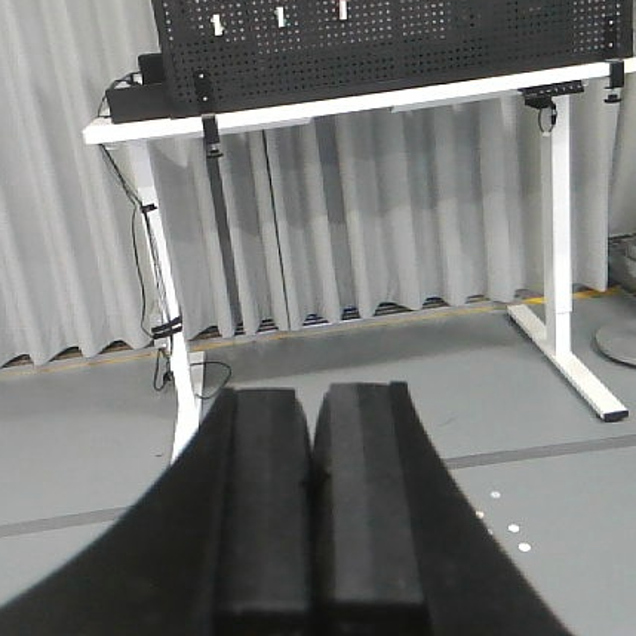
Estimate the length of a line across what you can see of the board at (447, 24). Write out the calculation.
Real span ~ 98.3 cm
Opposite edges: (156, 24), (632, 24)
Apparent span = 632 - 156 = 476 px
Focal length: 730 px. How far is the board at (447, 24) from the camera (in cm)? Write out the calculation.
Depth = focal length * real span / apparent span = 730 * 98.3 / 476 = 150.8 cm
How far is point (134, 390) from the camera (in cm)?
215.5
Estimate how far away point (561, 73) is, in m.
1.54
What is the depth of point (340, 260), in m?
2.40
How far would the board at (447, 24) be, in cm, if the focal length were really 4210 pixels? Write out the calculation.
Depth = focal length * real span / apparent span = 4210 * 98.3 / 476 = 869.4 cm
